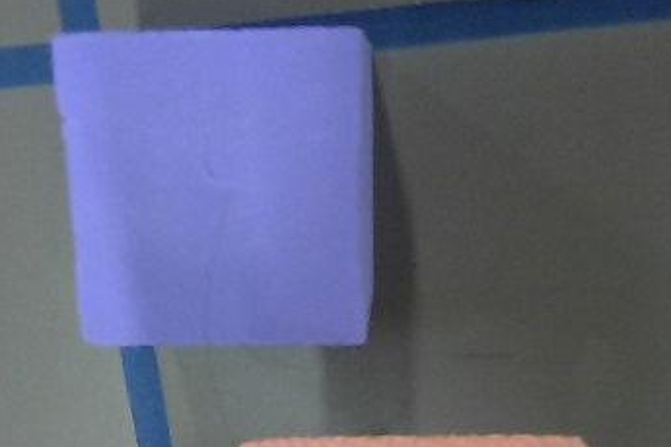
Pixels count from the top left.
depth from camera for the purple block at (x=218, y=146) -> about 0.173 meters
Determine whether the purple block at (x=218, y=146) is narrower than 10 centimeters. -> yes
